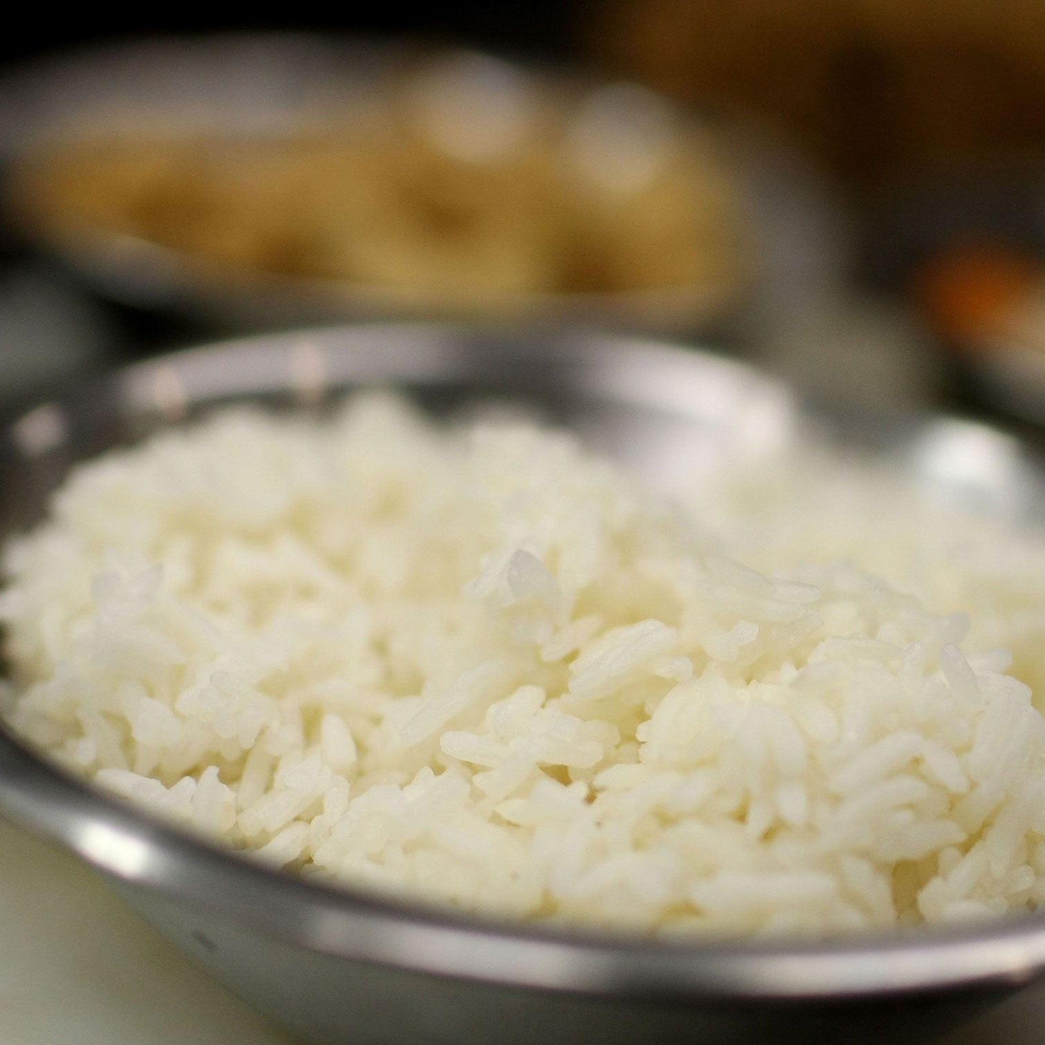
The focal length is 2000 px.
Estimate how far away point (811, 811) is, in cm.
16.5
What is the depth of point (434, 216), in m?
0.276
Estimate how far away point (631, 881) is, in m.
0.162
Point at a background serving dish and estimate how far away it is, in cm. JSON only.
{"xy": [380, 184], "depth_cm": 27.6}
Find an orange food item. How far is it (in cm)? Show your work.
Pixel: (977, 288)
Opposite edges: (926, 308), (1039, 262)
Size in the image = sqrt((1039 - 926)^2 + (308 - 262)^2) = 122 px
True size ≈ 1.7 cm
Depth = focal length * true size / size in the image = 2000 * 1.7 / 122 = 27.9 cm
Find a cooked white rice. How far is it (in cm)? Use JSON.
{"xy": [596, 676], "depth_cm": 17.2}
